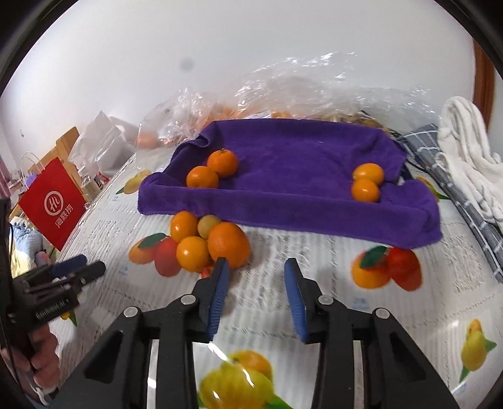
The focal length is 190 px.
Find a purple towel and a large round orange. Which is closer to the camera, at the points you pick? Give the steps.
Purple towel: at (292, 181), depth ≈ 24.3 cm
Large round orange: at (228, 242), depth ≈ 15.7 cm
Comparison: 15.7 < 24.3
Closer to the camera: large round orange
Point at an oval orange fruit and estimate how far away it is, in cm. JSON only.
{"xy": [184, 222], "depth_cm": 18.8}
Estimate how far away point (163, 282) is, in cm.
17.0
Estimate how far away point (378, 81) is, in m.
0.293
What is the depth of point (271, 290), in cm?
15.7
